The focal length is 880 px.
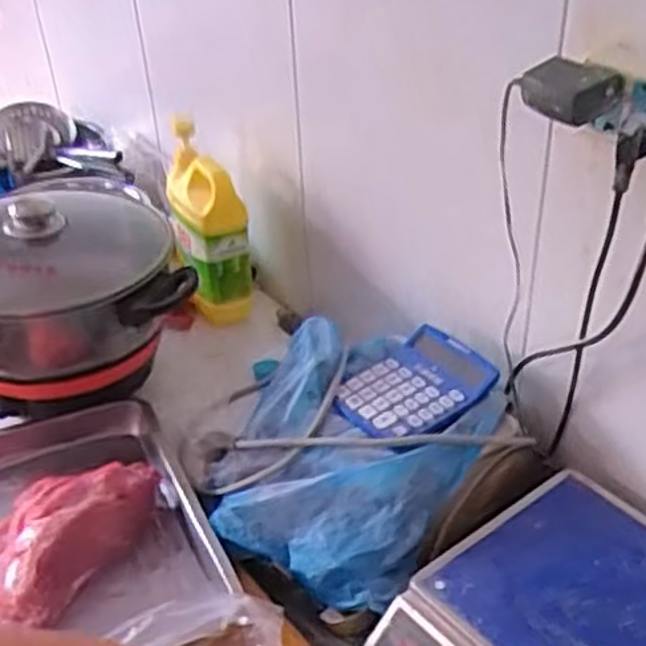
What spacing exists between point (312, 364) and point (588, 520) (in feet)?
1.05

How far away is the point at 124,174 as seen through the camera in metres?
1.44

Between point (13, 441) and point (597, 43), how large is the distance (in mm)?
741

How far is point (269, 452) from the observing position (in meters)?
0.90

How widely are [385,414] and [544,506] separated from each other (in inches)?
7.19

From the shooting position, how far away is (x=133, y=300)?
0.99m

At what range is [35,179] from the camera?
1.44m

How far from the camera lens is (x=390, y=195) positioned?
1418mm

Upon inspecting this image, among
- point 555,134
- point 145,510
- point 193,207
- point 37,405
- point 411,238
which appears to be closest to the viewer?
point 555,134

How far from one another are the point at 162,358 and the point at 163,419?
176 mm

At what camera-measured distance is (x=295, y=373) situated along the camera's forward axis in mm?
929

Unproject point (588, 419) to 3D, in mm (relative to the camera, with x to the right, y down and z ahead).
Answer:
(274, 100, 883)

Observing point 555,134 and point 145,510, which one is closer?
point 555,134

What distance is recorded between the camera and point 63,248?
1039mm

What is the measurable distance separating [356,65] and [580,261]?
0.55 meters

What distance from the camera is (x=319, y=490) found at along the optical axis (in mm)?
844

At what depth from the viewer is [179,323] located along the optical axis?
125.3 centimetres

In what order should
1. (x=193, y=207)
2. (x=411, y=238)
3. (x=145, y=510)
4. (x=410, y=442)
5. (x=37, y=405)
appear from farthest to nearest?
(x=411, y=238)
(x=193, y=207)
(x=37, y=405)
(x=145, y=510)
(x=410, y=442)

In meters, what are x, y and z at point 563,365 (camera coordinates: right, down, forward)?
(0.244, 0.043, 0.875)

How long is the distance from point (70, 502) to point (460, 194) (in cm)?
77.7

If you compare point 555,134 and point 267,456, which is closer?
point 555,134

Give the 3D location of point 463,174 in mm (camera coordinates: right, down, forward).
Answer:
(217, -227, 1360)

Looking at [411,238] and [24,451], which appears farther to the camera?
[411,238]
